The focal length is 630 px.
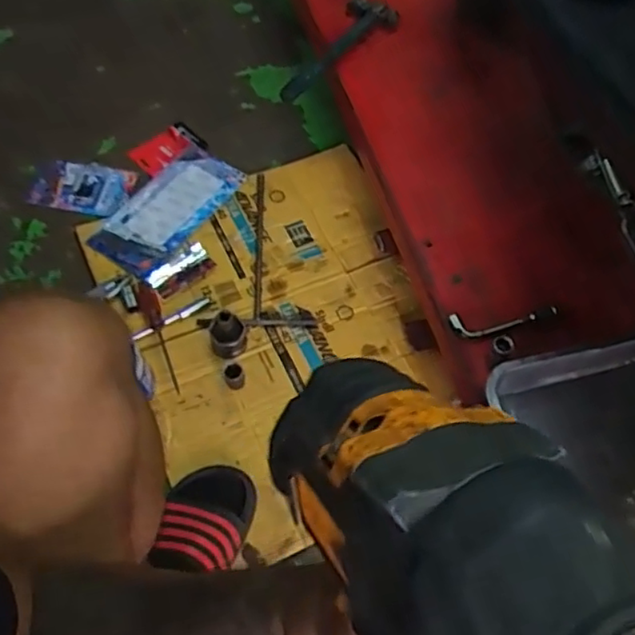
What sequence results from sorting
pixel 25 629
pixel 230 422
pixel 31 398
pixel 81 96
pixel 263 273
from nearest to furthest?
1. pixel 25 629
2. pixel 31 398
3. pixel 230 422
4. pixel 263 273
5. pixel 81 96

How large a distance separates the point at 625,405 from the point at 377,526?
72.8cm

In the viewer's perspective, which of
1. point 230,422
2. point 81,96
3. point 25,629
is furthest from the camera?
point 81,96

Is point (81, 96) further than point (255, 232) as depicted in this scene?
Yes

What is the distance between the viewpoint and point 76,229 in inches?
40.74

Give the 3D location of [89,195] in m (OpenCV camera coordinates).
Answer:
(-0.387, -0.207, 1.074)

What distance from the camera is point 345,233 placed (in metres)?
1.074

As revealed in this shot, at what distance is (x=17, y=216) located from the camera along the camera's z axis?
1052mm

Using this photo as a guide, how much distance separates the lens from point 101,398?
43.7 centimetres

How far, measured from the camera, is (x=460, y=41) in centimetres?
96.4

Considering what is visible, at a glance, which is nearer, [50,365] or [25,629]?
[25,629]

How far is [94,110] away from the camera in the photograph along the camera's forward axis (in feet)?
4.336

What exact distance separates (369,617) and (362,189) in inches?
37.48

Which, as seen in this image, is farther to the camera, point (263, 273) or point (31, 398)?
point (263, 273)

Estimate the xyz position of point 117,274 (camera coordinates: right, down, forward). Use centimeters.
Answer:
(-30.7, -6.6, 97.5)

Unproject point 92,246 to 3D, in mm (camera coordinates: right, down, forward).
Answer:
(-363, -114, 1021)

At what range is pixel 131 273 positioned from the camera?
0.986 meters

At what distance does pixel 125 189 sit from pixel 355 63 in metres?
0.447

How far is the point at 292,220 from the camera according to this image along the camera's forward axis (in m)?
1.062

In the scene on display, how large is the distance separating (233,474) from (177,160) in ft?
1.894

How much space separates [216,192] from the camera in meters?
1.091

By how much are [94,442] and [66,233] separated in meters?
0.686

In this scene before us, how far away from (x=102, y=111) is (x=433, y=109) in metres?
0.712
